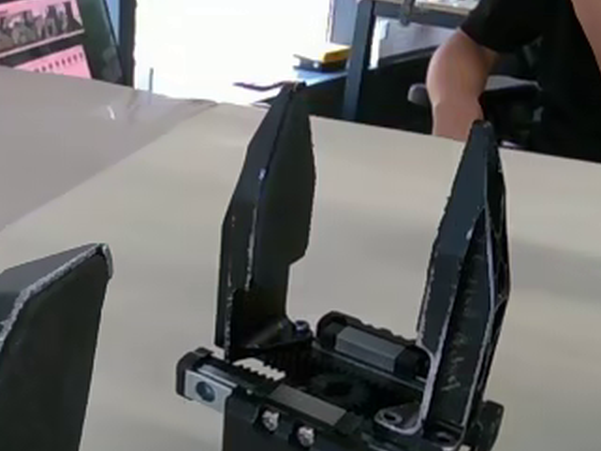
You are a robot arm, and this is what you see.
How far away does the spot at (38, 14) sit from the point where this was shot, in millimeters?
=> 918
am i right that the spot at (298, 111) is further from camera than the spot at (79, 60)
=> no
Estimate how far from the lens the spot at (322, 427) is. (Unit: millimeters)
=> 175
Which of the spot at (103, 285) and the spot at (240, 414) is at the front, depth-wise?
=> spot at (103, 285)
